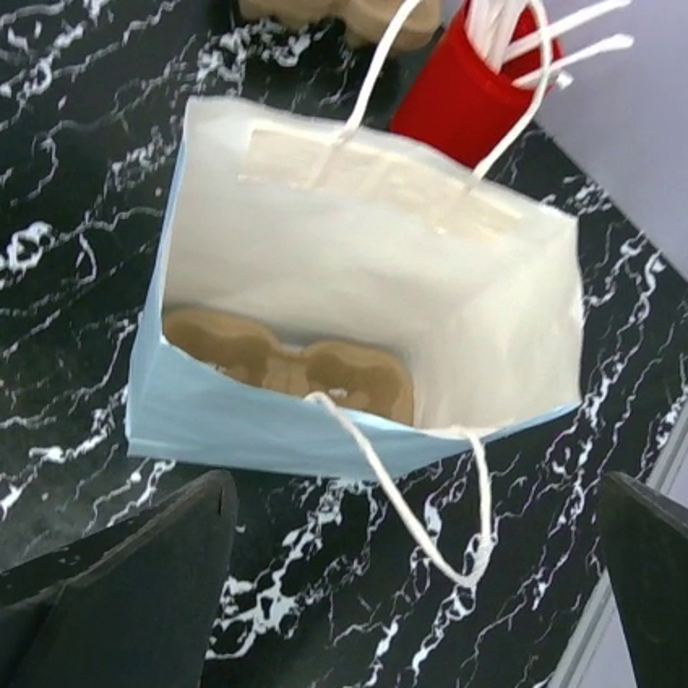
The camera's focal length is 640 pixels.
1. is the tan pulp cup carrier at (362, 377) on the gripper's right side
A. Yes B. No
B
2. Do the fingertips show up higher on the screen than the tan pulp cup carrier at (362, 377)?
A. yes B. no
B
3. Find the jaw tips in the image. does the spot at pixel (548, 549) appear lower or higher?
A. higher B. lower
B
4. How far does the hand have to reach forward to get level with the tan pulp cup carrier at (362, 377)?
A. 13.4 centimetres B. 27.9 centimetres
B
